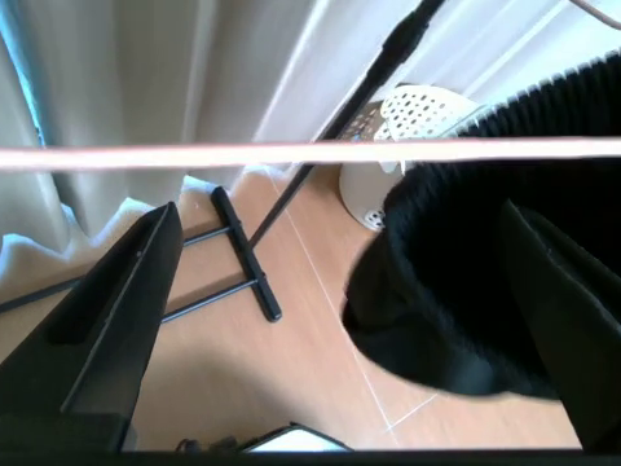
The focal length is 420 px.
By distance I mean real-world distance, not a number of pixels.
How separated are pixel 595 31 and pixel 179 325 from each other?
1.208 meters

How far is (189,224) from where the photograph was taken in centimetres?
116.8

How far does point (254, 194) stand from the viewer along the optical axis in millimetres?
1281

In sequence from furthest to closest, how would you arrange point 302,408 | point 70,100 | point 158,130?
1. point 302,408
2. point 158,130
3. point 70,100

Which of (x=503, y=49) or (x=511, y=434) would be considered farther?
(x=511, y=434)

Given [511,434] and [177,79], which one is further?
[511,434]

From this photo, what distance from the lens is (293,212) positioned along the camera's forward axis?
131.3cm

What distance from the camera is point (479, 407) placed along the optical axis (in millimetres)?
1280

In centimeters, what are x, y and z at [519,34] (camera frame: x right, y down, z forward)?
(42.6, -40.6, 85.2)

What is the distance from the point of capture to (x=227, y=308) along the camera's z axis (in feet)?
3.684

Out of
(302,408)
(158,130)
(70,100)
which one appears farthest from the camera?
(302,408)

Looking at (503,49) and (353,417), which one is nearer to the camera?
(503,49)

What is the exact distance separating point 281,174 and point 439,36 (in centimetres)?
67.3

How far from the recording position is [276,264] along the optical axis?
48.22 inches

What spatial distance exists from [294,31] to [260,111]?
0.678ft

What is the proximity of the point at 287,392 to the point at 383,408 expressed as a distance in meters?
0.285

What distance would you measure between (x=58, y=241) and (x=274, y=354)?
0.594m

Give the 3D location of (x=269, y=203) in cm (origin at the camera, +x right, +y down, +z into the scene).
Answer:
(-12.5, -8.9, 128.7)

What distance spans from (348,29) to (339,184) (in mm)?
702

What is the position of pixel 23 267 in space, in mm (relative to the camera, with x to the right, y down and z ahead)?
(-676, 81, 982)

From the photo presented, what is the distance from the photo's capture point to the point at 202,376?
1035 millimetres

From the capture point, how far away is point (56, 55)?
507 millimetres

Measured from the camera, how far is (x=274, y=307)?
1.141m
